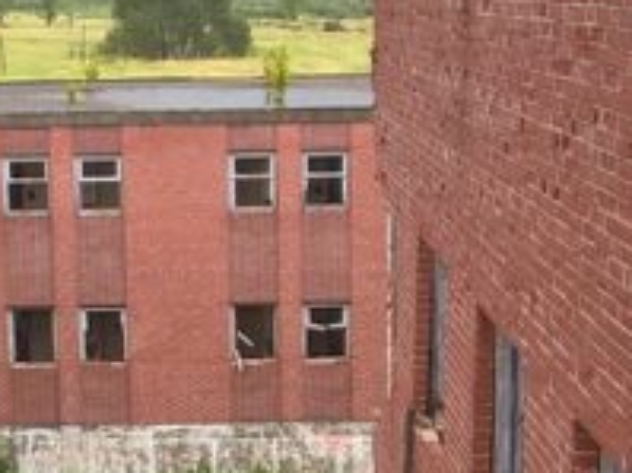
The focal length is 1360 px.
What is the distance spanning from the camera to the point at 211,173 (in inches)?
989

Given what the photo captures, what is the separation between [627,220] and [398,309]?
514 centimetres

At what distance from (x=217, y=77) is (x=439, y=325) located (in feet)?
95.0

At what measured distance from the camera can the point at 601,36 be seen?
5.25 metres

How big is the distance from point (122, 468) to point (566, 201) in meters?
21.5

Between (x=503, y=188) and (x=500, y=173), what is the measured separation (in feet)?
0.30

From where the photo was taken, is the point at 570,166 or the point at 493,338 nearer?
the point at 570,166

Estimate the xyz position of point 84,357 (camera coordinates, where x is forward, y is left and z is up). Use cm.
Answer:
(2576, 446, -232)

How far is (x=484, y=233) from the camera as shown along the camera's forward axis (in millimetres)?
7244

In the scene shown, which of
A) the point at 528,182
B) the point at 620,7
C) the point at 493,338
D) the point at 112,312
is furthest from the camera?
the point at 112,312

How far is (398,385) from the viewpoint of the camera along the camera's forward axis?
33.5 feet

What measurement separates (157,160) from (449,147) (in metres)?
17.4

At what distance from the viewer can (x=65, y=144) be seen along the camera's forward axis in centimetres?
2472

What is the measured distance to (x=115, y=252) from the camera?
25.3 m

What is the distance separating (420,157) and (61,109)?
19.4 meters

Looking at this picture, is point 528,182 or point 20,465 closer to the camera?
point 528,182

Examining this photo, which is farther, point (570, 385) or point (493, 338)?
point (493, 338)

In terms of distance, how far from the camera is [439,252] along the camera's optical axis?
8.41m

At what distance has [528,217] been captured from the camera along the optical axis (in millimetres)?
6330

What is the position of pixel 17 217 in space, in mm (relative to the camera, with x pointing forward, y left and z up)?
(24947, 5588, 355)

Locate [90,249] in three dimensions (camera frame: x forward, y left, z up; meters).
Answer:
(25.23, 4.25, -0.24)

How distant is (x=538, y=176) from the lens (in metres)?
6.13

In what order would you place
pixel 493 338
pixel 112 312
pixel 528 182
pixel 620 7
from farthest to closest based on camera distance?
pixel 112 312 > pixel 493 338 > pixel 528 182 > pixel 620 7
